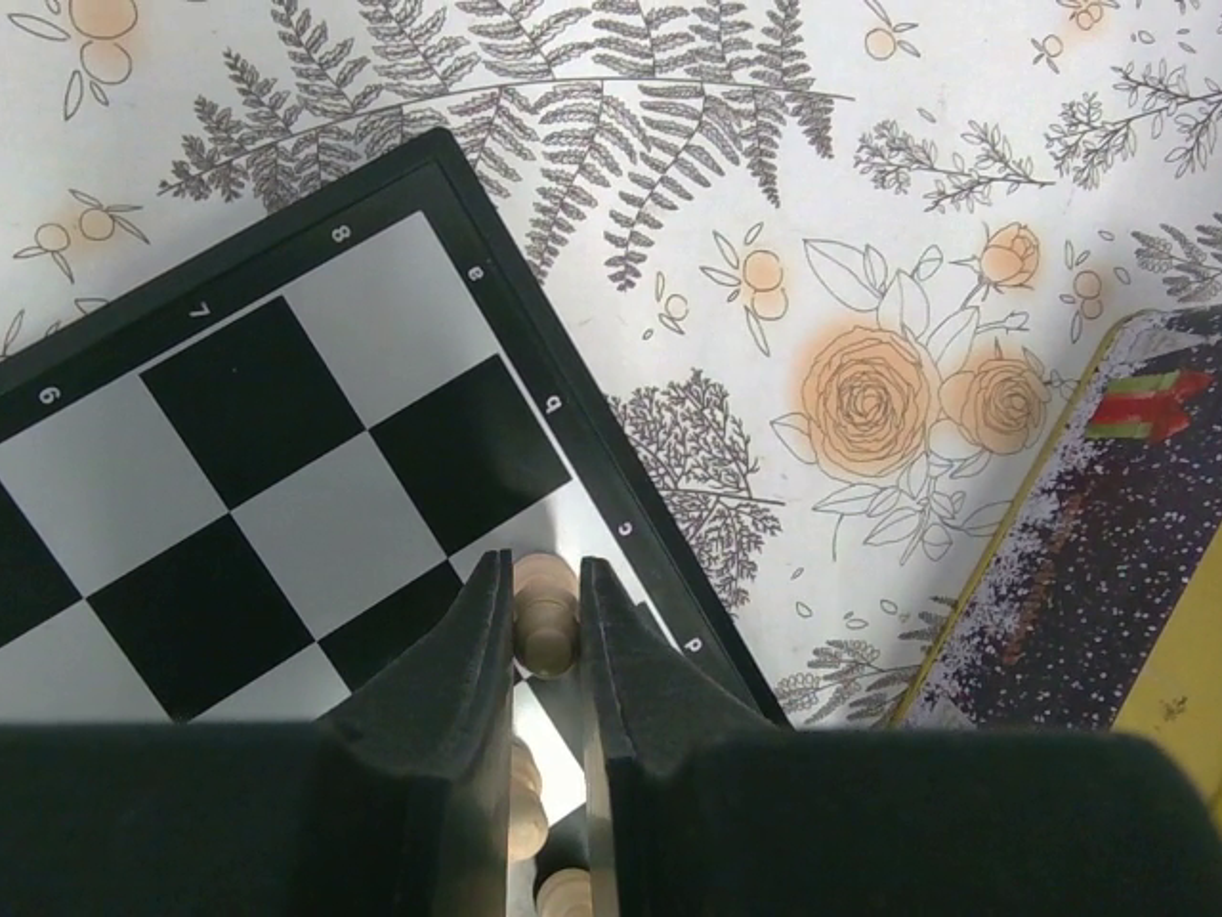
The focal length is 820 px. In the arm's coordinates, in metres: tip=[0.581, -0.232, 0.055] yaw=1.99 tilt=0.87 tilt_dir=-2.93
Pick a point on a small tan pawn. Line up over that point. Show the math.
Small tan pawn: at (552, 663)
Where the gripper would land: (532, 556)
Offset right in the image ≈ -0.003 m
Offset up in the image ≈ -0.013 m
Image right, in the arm's axes = (cos(yaw), sin(yaw)) = (cos(1.99), sin(1.99)) = (-0.407, 0.913)
Image up, in the arm's axes = (-sin(yaw), cos(yaw)) = (-0.913, -0.407)
Move = offset right * image right + offset up * image up = -0.003 * (-0.407, 0.913) + (-0.013) * (-0.913, -0.407) = (0.013, 0.003) m
Target = tip + move = (0.581, -0.232) + (0.013, 0.003) = (0.594, -0.229) m
Distance to move = sqrt(0.013^2 + 0.003^2) = 0.013 m
Lined up already (within 0.02 m)? 0.013 < 0.02, so yes
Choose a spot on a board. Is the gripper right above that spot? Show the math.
Board: at (153, 535)
Where the gripper would land: (532, 556)
Offset right in the image ≈ -0.073 m
Offset up in the image ≈ 0.005 m
Image right, in the arm's axes = (cos(yaw), sin(yaw)) = (cos(1.99), sin(1.99)) = (-0.407, 0.913)
Image up, in the arm's axes = (-sin(yaw), cos(yaw)) = (-0.913, -0.407)
Move = offset right * image right + offset up * image up = -0.073 * (-0.407, 0.913) + 0.005 * (-0.913, -0.407) = (0.025, -0.069) m
Target = tip + move = (0.581, -0.232) + (0.025, -0.069) = (0.606, -0.301) m
Distance to move = sqrt(0.025^2 + (-0.069)^2) = 0.073 m
Lined up (within 0.02 m)? 0.073 >= 0.02, so no
